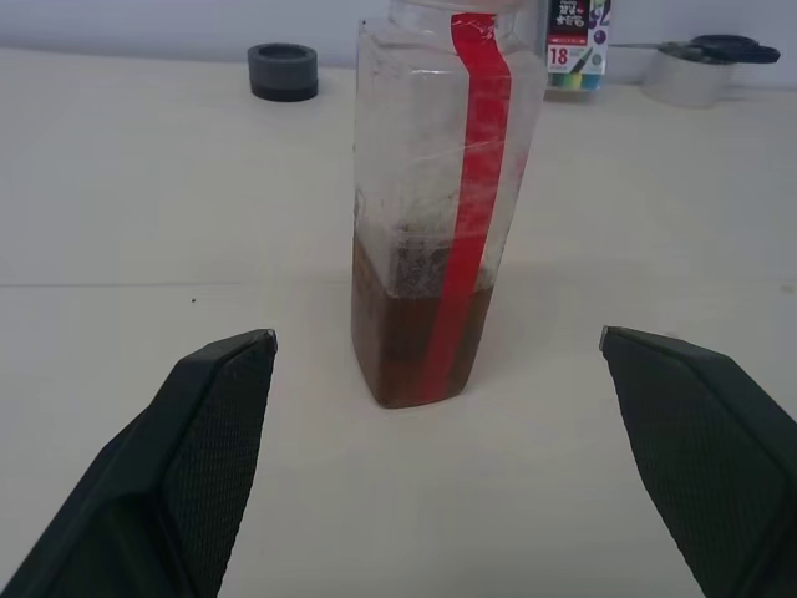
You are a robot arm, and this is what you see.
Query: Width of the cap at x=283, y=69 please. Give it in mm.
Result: I'd say 60 mm.
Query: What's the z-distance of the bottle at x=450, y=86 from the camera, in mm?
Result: Close to 121 mm.
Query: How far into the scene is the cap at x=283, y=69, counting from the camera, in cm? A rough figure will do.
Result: Approximately 43 cm.
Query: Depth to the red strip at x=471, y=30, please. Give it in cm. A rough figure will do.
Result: I'd estimate 12 cm.
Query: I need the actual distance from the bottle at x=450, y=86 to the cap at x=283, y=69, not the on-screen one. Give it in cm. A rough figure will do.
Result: My estimate is 36 cm.
